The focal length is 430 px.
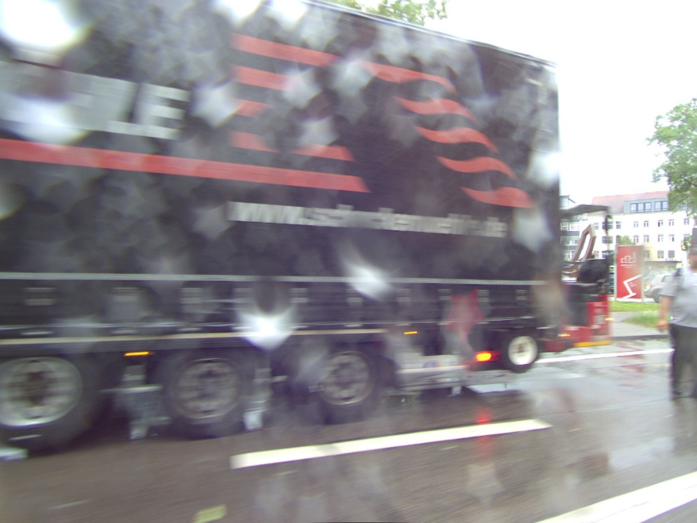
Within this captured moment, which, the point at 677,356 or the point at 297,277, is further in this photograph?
the point at 677,356

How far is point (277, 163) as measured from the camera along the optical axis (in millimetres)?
4048

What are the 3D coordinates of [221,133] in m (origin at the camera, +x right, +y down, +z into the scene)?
(-1.13, -1.10, 3.89)

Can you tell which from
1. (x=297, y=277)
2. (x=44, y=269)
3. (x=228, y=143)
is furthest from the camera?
(x=297, y=277)

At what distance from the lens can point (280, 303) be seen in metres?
4.03

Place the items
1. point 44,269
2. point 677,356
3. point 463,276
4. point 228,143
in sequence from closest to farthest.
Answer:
point 44,269 → point 228,143 → point 463,276 → point 677,356

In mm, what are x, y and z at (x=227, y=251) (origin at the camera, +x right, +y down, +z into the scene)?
(-1079, -85, 3877)

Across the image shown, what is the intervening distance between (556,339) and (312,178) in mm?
3959

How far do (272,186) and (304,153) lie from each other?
417mm

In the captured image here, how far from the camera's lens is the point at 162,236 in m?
3.73

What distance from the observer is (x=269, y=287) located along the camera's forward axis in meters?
4.00

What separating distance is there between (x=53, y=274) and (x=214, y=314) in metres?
1.26

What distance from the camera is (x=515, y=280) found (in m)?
4.97

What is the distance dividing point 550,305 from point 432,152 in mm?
2761

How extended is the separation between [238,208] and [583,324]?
470cm

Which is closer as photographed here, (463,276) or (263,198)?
(263,198)

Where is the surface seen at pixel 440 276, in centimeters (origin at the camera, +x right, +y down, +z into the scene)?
(99, 15, 460)

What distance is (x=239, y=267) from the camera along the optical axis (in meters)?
3.95

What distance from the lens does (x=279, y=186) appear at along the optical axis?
3.98 meters

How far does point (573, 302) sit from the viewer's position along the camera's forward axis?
589cm

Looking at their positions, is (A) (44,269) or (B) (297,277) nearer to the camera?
(A) (44,269)

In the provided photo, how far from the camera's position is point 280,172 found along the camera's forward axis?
4.06 m

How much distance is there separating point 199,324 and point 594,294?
17.0 feet
